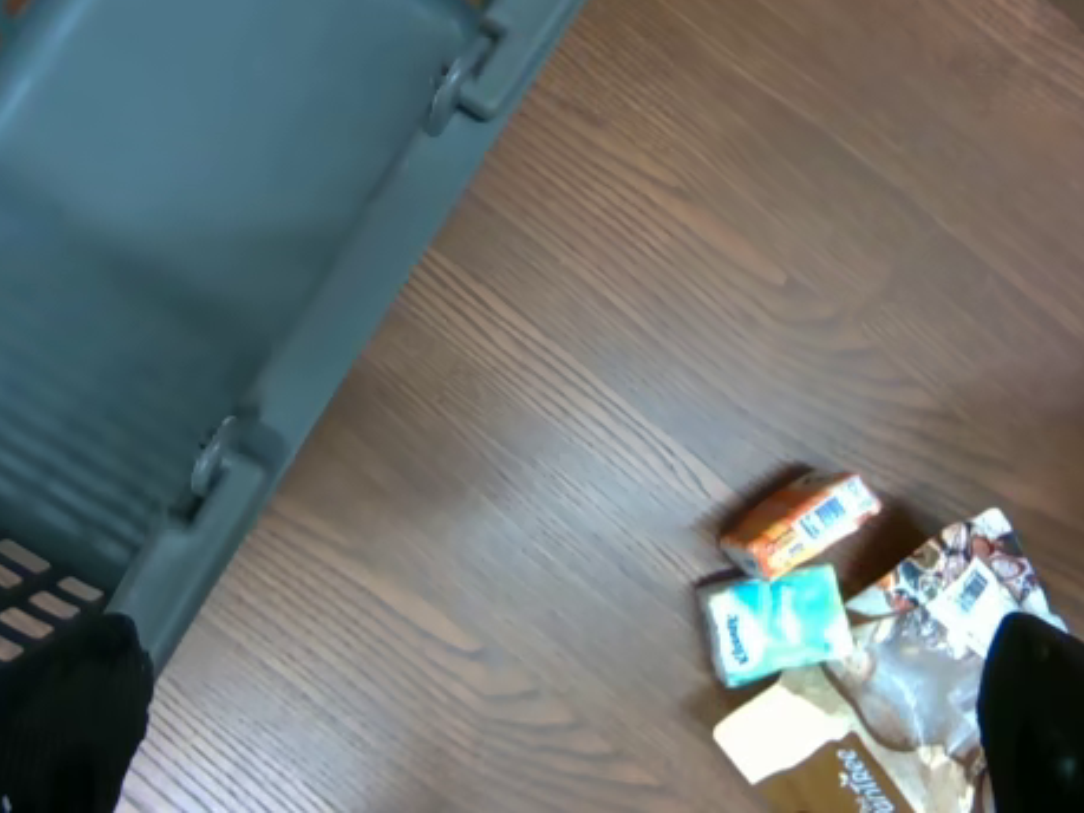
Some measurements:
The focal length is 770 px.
In a selfie-style mirrored version of this photo, is the green packet near 775,622 on the right side?

no

Because of the green packet near 775,622, which side of the frame is the safe lane, left or right?

left

